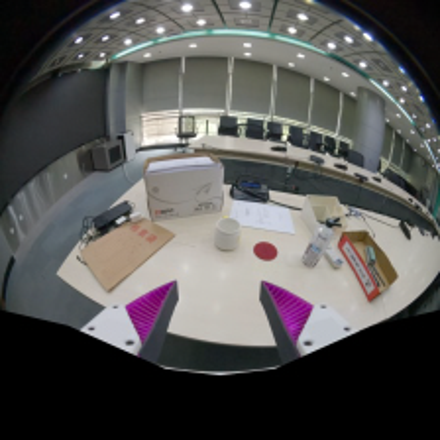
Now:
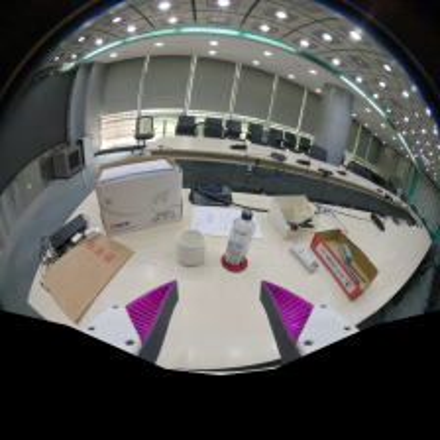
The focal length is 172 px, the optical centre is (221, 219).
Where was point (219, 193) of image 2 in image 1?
[257, 190]
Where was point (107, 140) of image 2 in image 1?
[148, 137]
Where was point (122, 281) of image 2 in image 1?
[162, 259]
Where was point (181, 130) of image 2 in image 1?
[223, 130]
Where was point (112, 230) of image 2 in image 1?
[157, 216]
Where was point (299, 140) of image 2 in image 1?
[338, 144]
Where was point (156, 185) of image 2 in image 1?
[200, 178]
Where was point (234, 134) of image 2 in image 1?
[276, 136]
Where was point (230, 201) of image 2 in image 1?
[267, 198]
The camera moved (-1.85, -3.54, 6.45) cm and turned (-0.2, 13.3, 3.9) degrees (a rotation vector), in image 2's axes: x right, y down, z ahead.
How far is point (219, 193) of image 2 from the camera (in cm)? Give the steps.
In image 1: (257, 190)
Lens distortion: small
Without the rotation = (257, 190) rotated by (0.2, -13.3, -3.9) degrees = (215, 189)
Disparity in x = 215 - 219 = -4 px, too small to triangulate
Estimated depth ~ 85.9 cm
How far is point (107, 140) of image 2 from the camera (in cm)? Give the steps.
In image 1: (148, 137)
Lens distortion: too large to triangulate
Estimated depth ~ 383.8 cm
